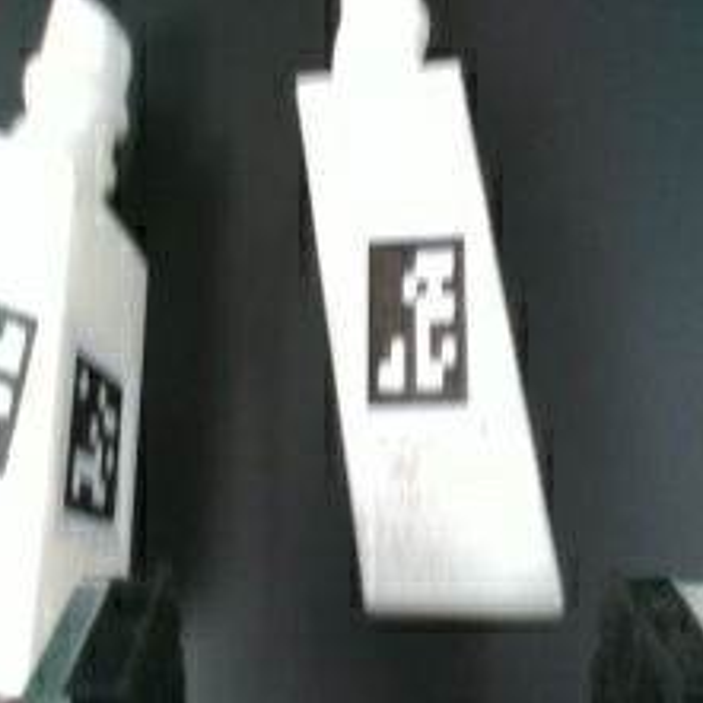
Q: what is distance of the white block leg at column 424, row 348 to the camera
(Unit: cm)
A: approximately 9.8 cm
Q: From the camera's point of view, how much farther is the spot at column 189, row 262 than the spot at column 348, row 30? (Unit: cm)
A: approximately 2.3 cm
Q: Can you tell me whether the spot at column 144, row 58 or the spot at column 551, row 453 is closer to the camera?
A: the spot at column 551, row 453
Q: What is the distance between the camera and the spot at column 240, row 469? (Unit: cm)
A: approximately 13.6 cm
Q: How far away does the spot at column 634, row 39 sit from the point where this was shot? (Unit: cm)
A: approximately 14.2 cm
